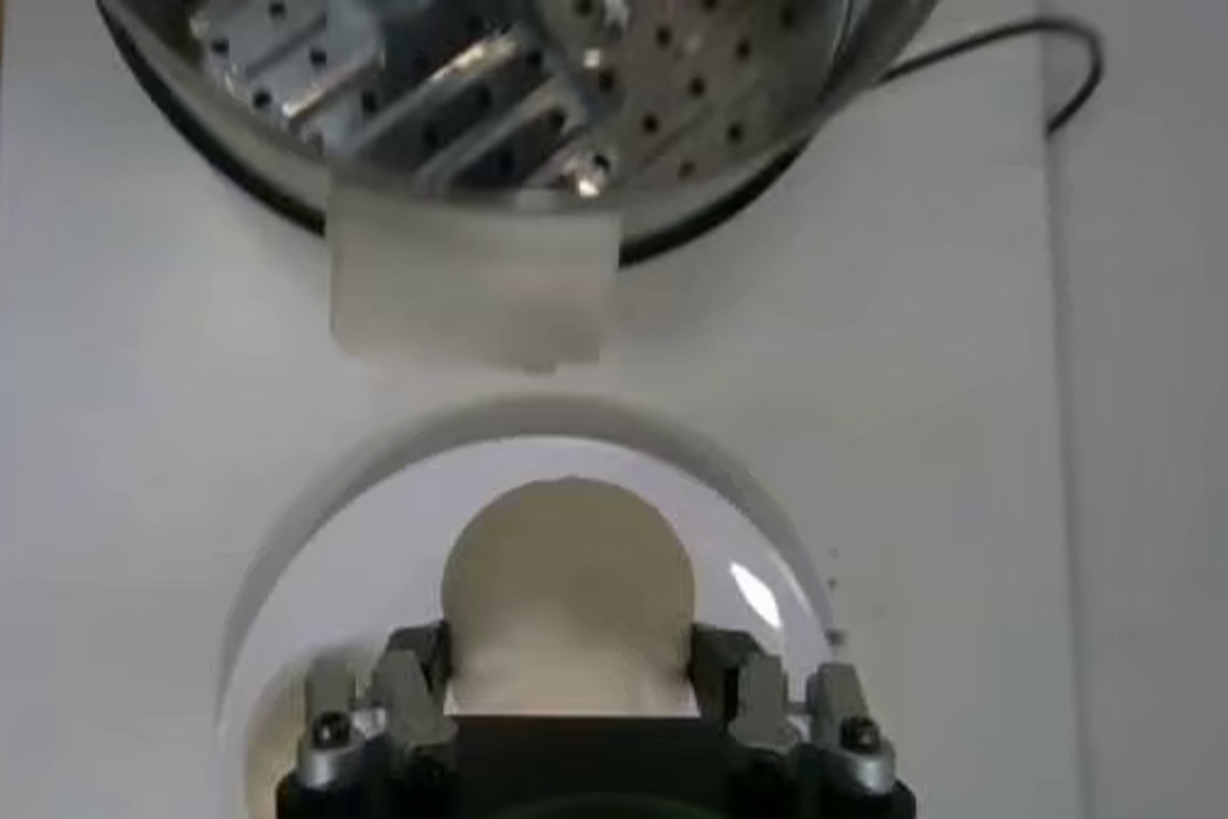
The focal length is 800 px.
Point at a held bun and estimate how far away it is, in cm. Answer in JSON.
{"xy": [568, 591], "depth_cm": 22.7}
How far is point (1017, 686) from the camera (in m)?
0.457
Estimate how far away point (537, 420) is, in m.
0.431
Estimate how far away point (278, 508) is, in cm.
41.0
